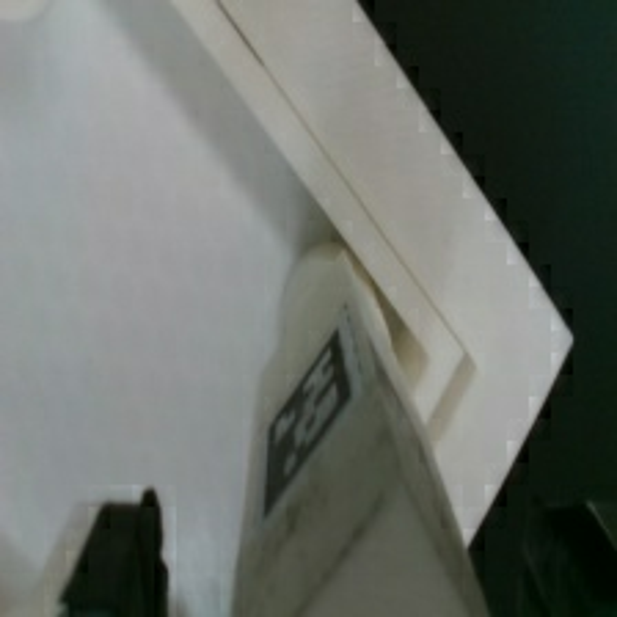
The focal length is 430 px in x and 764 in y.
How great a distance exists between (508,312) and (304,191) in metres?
0.06

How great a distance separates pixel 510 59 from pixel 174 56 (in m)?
0.10

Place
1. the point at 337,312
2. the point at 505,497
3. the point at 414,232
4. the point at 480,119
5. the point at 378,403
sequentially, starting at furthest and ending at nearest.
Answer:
the point at 505,497, the point at 480,119, the point at 414,232, the point at 337,312, the point at 378,403

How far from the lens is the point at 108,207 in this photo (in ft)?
0.44

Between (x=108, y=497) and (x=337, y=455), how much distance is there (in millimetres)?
114

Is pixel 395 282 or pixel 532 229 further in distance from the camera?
pixel 532 229

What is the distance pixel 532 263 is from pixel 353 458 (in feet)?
0.36

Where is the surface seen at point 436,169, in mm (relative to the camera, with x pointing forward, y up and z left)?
(112, 19, -32)

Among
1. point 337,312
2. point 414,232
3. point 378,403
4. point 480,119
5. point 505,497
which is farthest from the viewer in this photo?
point 505,497

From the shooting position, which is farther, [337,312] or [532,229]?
[532,229]

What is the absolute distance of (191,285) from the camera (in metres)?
0.14

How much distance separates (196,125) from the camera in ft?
0.43

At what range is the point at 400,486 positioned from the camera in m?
0.05

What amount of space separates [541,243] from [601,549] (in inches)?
3.43

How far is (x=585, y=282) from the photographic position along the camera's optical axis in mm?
148

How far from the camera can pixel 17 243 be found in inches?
5.33

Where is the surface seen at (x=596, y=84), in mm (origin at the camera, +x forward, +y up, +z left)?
(138, 39, -90)

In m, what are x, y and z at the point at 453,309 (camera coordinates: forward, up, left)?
(0.119, -0.001, -0.038)

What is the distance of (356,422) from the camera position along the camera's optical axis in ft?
0.22

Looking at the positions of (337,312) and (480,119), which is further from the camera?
(480,119)

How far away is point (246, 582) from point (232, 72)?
6.8cm

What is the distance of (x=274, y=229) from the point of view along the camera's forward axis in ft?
0.46

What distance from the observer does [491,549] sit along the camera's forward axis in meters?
0.16
